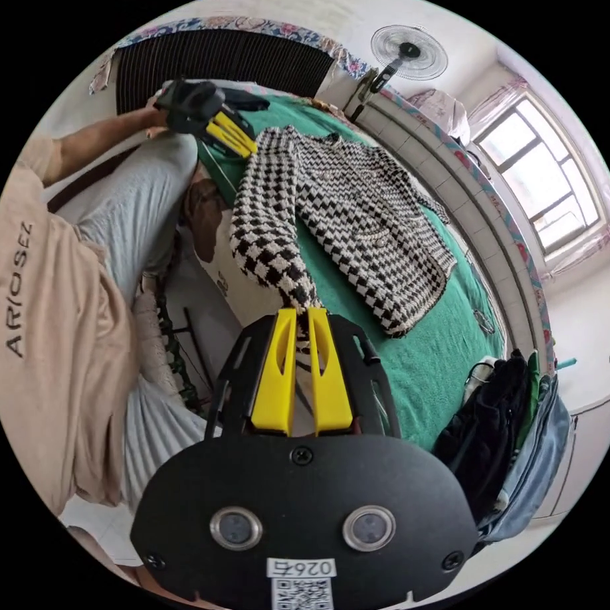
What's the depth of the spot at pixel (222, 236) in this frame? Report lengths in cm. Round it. 29cm
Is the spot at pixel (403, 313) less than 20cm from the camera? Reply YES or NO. NO
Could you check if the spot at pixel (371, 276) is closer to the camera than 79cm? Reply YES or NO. YES
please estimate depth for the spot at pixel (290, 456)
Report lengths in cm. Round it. 4cm
